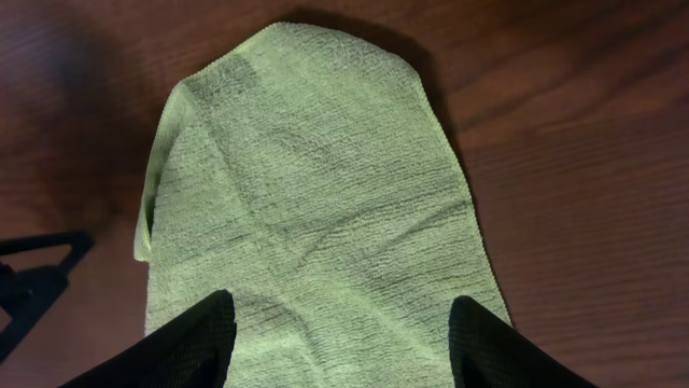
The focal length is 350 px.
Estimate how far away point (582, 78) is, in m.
0.190
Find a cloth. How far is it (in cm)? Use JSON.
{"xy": [307, 209], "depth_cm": 24.5}
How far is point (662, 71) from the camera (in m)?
0.180
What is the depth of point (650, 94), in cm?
18.3
